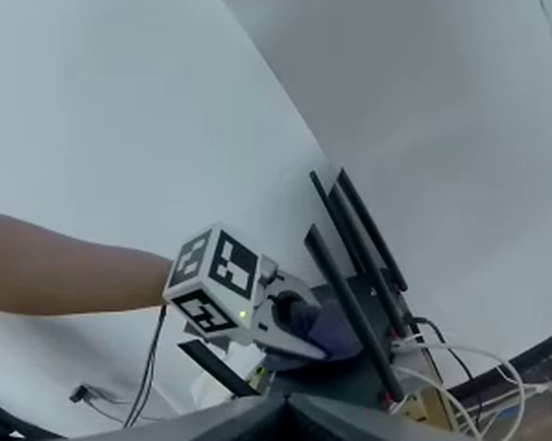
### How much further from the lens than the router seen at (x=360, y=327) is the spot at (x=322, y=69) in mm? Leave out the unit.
80

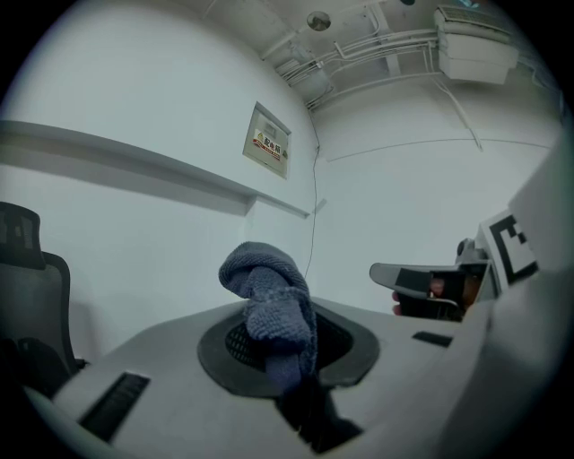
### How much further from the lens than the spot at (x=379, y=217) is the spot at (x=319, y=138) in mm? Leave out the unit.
435

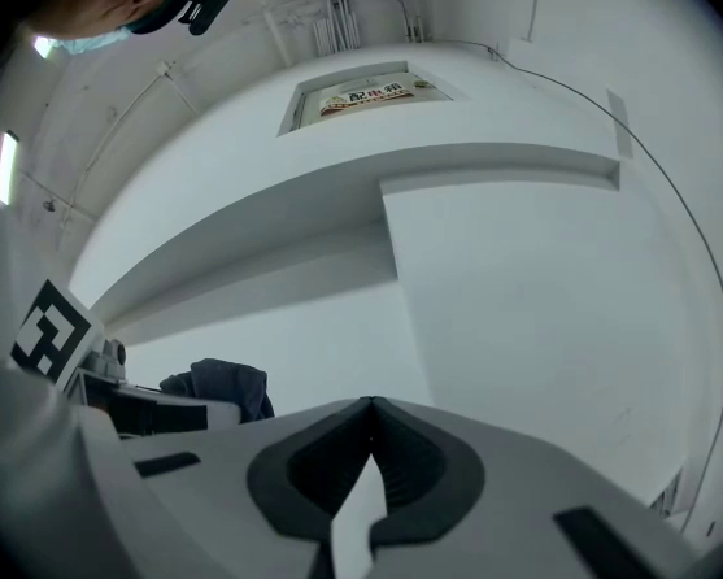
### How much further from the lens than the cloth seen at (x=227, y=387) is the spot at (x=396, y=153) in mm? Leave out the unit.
137

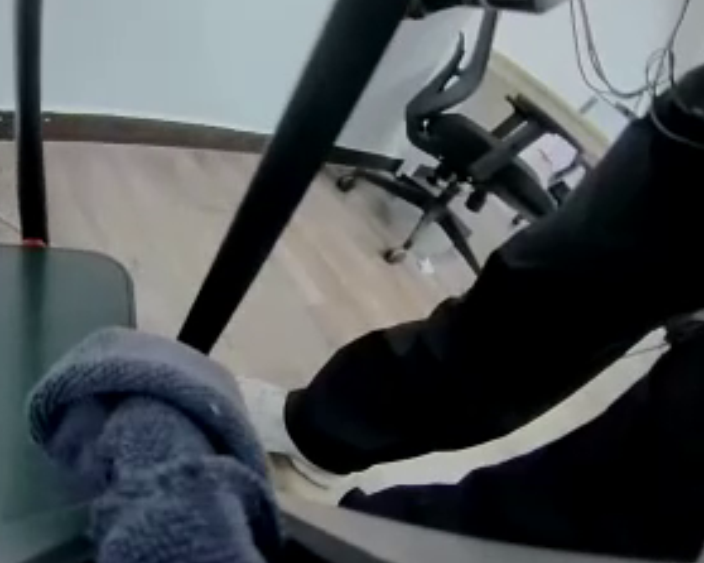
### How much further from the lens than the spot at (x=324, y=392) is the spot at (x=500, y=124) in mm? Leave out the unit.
1131

